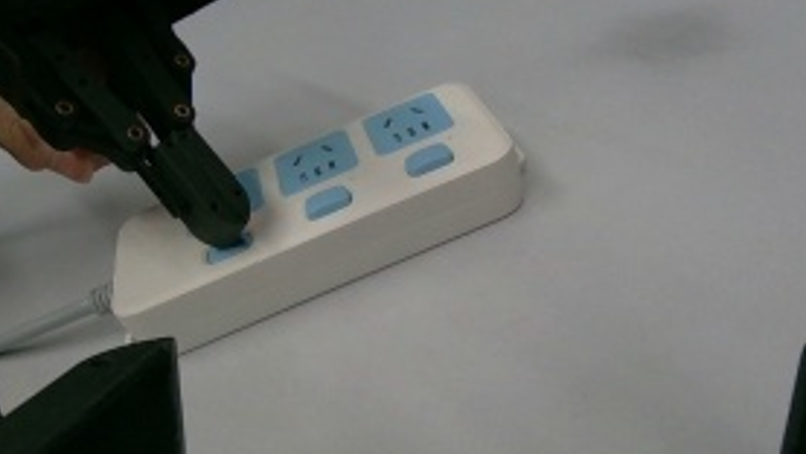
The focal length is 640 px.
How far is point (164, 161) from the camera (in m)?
0.224
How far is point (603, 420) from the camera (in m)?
0.184
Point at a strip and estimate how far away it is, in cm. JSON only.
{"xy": [382, 205], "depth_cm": 23.5}
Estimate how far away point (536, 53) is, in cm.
33.5
